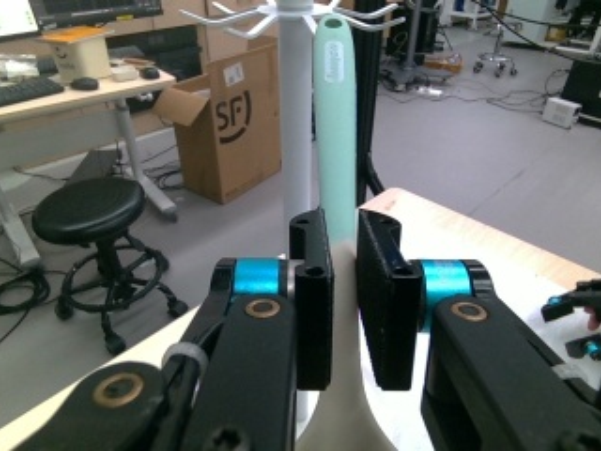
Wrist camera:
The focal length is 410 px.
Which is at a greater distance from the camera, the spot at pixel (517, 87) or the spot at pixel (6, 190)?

spot at pixel (517, 87)

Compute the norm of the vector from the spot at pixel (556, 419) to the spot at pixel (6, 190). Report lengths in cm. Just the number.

254

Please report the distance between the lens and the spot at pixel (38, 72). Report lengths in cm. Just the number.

151

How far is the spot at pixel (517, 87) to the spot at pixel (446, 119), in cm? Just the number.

120

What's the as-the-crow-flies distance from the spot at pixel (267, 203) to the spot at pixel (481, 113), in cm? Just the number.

199

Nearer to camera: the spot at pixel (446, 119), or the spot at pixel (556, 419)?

spot at pixel (556, 419)

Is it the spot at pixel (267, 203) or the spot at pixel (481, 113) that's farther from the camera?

spot at pixel (481, 113)

